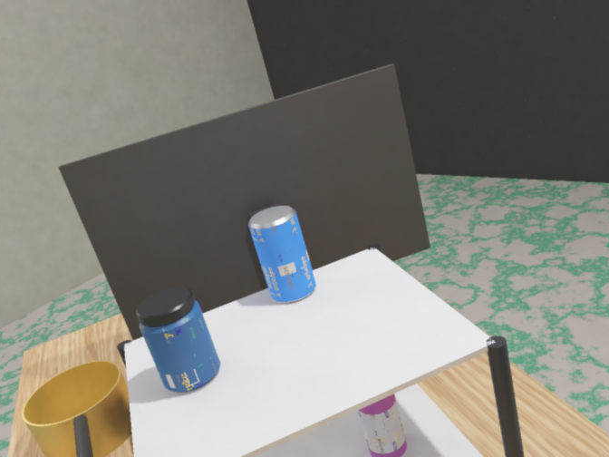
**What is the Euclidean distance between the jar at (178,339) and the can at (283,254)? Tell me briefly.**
About 193 mm, straight-line.

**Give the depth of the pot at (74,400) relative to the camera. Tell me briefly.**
Somewhere near 1146 mm.

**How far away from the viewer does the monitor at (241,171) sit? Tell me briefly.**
Around 1072 mm.

